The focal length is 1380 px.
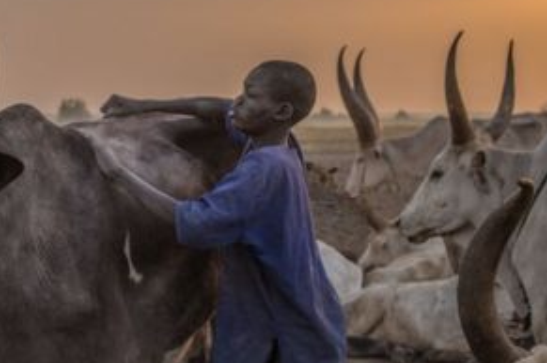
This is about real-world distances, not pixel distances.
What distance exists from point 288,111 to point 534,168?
3.44m

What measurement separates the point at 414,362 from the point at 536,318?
11.2 feet

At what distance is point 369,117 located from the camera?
1556 cm

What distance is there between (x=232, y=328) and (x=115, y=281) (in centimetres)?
46

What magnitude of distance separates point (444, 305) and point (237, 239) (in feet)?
21.9

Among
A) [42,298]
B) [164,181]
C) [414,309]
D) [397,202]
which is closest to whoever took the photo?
[42,298]

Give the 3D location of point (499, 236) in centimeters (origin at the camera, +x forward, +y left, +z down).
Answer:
(484, -79, 19)

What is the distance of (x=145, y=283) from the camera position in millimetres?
5087

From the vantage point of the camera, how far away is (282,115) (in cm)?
481

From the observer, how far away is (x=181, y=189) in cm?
556

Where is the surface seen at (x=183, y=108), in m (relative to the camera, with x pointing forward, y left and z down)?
(5.80, 0.38, -0.31)

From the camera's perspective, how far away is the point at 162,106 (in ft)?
19.1

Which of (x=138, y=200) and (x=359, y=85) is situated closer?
(x=138, y=200)

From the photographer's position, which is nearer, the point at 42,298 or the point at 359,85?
the point at 42,298

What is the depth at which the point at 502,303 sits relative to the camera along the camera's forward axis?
1070 cm

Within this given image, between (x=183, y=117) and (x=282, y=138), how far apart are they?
1119 mm

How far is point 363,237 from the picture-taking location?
17499mm

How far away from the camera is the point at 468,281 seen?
4892 mm

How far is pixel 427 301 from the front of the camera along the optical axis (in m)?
11.3

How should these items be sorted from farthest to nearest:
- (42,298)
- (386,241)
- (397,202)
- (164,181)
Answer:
(397,202)
(386,241)
(164,181)
(42,298)

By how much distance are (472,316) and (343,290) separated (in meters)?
8.10

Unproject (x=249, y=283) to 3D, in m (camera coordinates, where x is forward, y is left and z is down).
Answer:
(4.93, 0.09, 0.36)
